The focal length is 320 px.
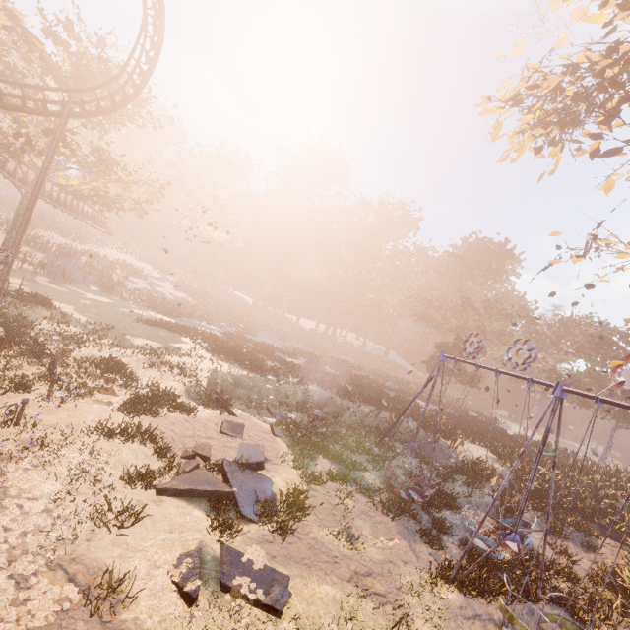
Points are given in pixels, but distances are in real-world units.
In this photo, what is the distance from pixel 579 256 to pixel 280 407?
18610mm

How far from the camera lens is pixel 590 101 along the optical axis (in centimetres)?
1421

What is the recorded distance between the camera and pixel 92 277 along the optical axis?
34.0 m

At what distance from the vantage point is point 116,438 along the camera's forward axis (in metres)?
9.27

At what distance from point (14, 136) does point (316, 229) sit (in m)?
51.0

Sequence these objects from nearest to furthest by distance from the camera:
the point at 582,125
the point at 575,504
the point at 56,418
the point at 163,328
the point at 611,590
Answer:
1. the point at 56,418
2. the point at 611,590
3. the point at 575,504
4. the point at 582,125
5. the point at 163,328

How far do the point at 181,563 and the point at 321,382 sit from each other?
20078mm

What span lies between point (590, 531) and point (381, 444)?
10435 millimetres

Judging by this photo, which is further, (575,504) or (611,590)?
(575,504)

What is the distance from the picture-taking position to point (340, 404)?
22031 mm

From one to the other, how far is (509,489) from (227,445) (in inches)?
632

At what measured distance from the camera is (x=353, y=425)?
19984mm

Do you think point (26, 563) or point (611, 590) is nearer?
point (26, 563)

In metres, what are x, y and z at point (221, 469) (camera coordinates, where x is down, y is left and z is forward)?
(4.78, 2.89, 9.77)

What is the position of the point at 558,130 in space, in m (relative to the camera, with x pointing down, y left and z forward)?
(-9.04, -11.93, 15.42)

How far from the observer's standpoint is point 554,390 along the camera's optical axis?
9.05 m

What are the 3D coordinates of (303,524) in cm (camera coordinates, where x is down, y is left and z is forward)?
(596, 32, 898)

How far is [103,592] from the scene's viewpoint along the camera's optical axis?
533 cm

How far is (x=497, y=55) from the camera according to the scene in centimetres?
1617

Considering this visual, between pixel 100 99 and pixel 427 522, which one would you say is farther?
pixel 100 99

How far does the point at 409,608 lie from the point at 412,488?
6.52m

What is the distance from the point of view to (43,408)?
952 cm

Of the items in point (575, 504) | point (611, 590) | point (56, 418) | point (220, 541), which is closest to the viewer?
point (220, 541)
